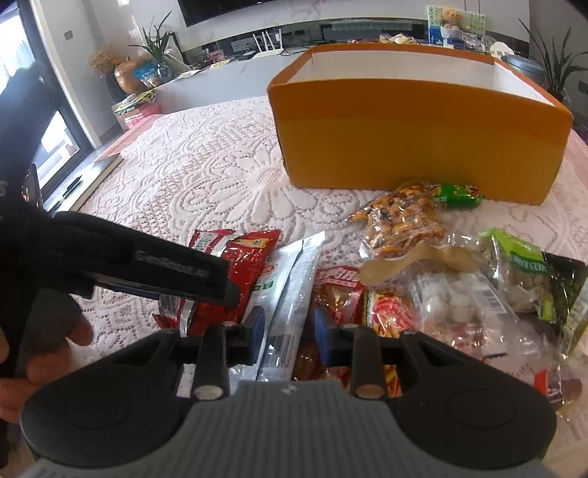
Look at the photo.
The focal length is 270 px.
depth of the small green wrapped sweet at column 459, row 195
Report lengths in cm. Just the number. 21.4
depth of the green-labelled bag at column 522, row 272
Report lengths in cm. Just the number. 12.8
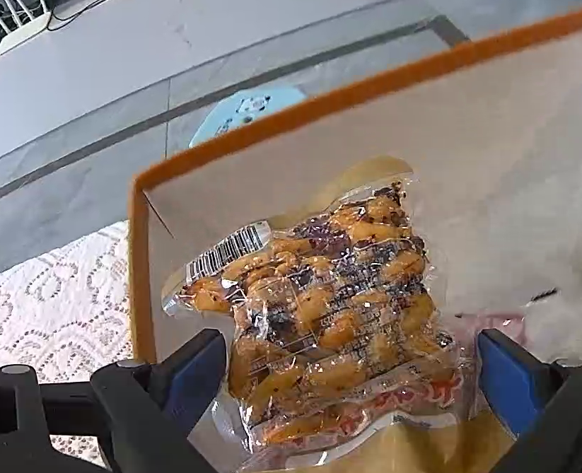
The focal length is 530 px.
depth of the orange-rimmed white box at column 493, row 54
Report lengths in cm. Just the number. 23.0
depth of the spot at column 62, row 199
Report lengths in cm. Just the number. 127.6
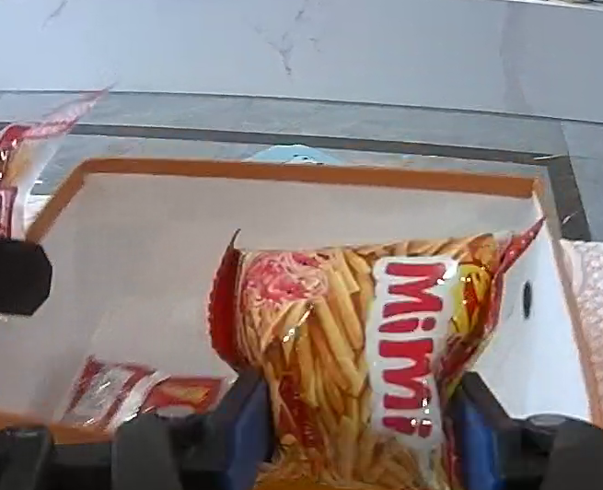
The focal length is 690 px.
depth of the spot at column 113, row 21
Report lengths in cm. Just the number. 172.0
depth of the spot at column 253, row 135
Report lengths in cm. Just the number. 161.0
